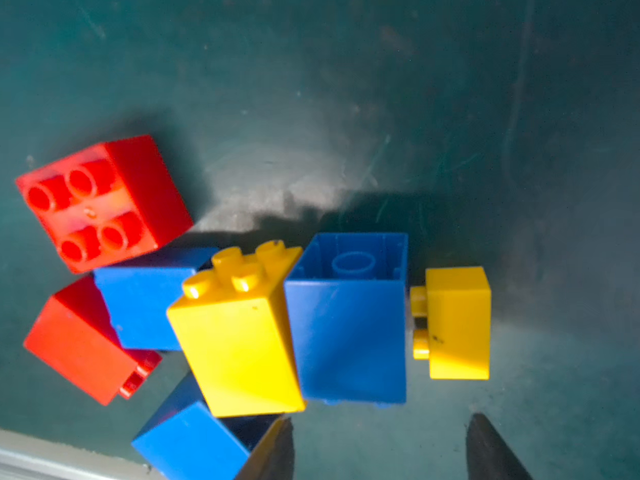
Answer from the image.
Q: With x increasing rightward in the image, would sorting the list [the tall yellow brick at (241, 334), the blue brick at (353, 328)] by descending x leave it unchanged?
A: no
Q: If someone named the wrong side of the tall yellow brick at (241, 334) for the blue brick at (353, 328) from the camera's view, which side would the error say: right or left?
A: left
